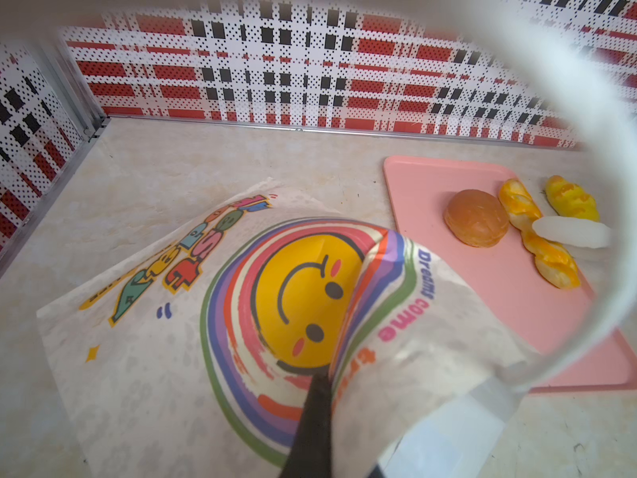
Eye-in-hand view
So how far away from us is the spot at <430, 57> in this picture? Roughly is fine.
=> 507 millimetres
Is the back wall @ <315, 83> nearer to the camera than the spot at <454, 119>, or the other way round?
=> The back wall @ <315, 83>
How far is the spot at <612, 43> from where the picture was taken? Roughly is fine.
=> 492 millimetres
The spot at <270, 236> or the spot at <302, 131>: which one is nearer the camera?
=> The spot at <270, 236>
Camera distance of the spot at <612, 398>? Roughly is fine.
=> 294 millimetres
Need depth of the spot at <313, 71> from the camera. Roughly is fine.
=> 514 millimetres
